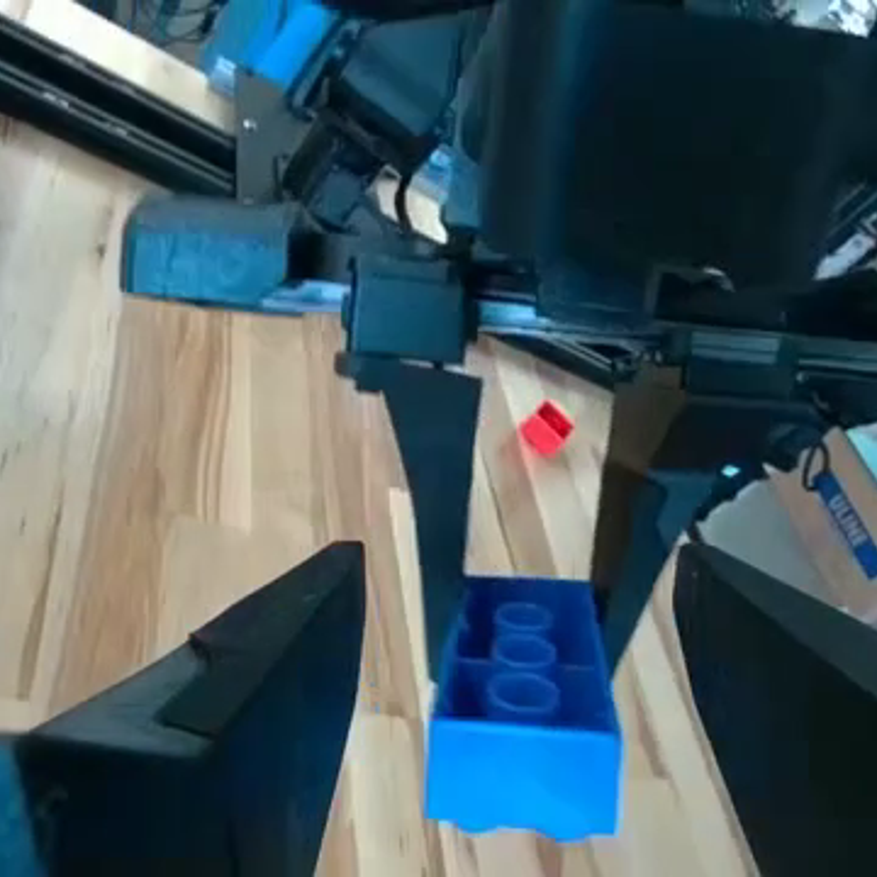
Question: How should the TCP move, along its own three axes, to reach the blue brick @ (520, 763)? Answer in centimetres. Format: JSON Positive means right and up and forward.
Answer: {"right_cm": 0, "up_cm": -4, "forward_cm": 1}

